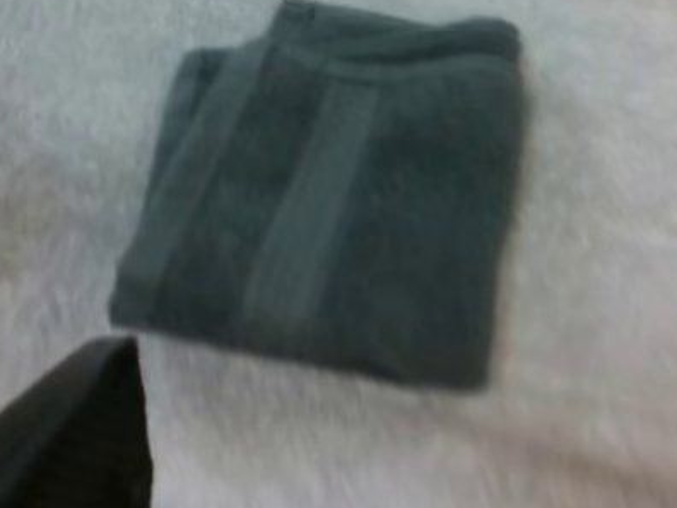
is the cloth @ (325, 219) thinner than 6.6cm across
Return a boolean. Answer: false
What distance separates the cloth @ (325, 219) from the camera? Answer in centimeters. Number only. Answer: 42.9
